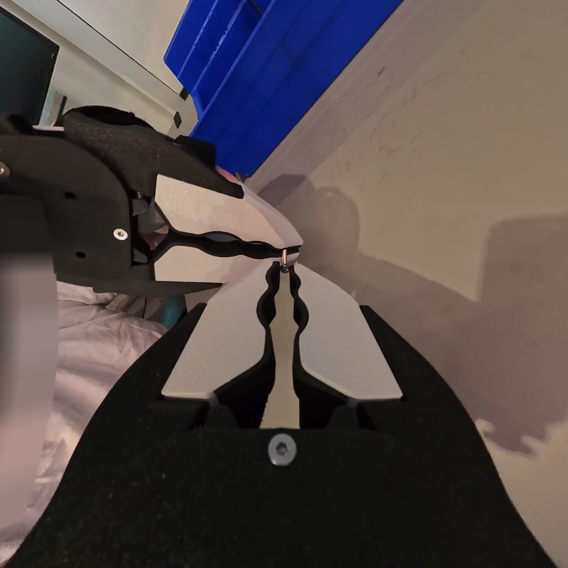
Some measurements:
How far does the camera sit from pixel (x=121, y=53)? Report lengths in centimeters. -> roughly 189.9 cm
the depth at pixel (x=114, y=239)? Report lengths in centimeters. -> roughly 11.8 cm
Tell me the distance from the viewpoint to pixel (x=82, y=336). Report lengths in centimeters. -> roughly 34.3 cm
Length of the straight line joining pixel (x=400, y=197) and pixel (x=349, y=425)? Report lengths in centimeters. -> roughly 20.9 cm
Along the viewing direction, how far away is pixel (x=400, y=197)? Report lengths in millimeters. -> roughly 211 mm
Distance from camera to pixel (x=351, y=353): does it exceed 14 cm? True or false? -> false
